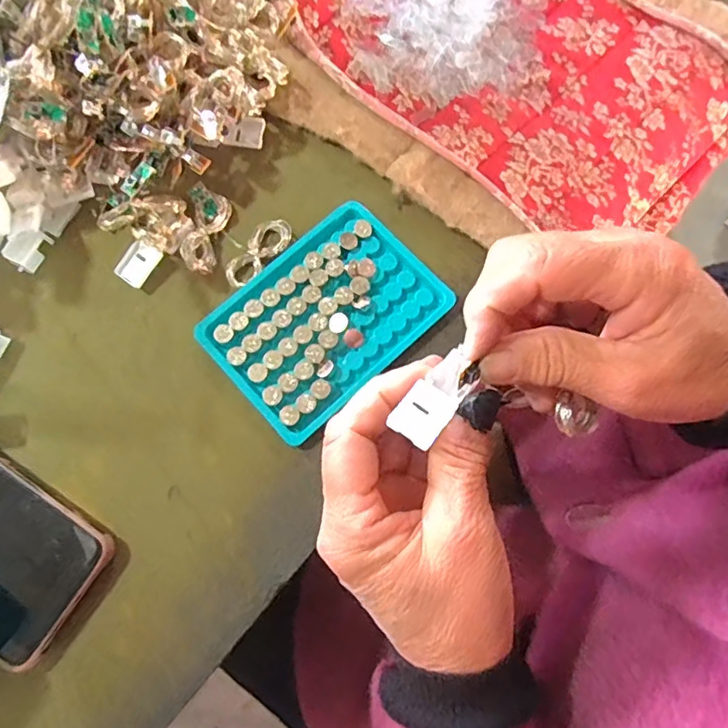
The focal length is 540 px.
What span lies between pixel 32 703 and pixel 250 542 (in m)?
0.135

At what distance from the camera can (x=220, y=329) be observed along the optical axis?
320 millimetres

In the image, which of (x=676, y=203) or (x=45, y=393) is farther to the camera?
(x=676, y=203)

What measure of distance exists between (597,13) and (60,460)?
44.7cm

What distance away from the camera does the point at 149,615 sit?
11.49 inches

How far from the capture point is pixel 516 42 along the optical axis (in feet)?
1.194

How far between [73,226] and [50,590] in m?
0.238

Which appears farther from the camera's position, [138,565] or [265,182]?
[265,182]

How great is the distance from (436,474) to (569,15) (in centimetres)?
33.4

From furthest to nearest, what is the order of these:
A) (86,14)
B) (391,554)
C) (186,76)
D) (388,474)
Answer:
(186,76) → (86,14) → (388,474) → (391,554)

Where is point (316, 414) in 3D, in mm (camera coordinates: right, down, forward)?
(-27, 29, 310)

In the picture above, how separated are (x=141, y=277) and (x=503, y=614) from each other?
27.4 cm

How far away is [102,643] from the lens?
289 mm

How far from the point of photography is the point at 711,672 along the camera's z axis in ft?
0.685

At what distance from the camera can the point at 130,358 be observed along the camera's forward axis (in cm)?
32.8

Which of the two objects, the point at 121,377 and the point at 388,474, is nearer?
the point at 388,474

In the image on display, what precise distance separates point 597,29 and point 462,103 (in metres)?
0.108

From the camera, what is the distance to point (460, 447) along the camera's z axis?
22.6 cm

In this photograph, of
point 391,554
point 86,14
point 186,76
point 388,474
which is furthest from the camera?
point 186,76

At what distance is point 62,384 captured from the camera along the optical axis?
32.4cm

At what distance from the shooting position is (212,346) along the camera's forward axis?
31.9cm

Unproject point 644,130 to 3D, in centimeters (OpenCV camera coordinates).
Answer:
(17.9, -15.0, 34.6)

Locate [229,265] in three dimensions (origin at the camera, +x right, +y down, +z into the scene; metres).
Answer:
(-0.084, -0.061, 0.338)
